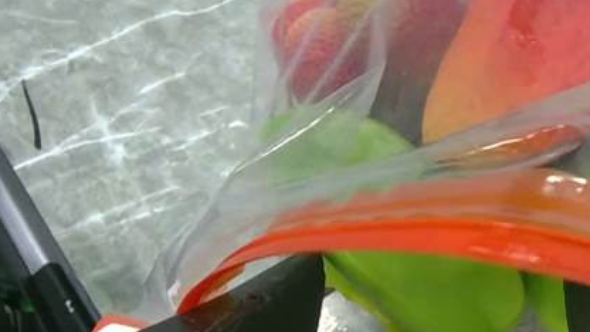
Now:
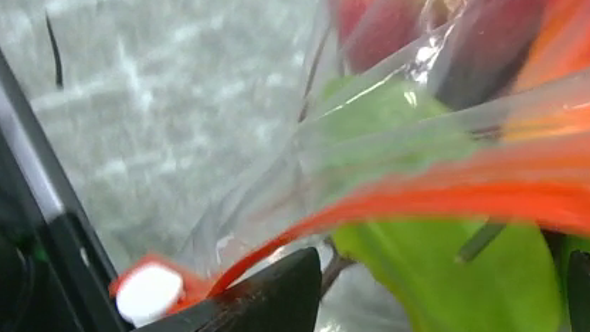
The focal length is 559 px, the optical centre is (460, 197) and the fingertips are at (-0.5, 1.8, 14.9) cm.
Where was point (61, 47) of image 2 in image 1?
[38, 110]
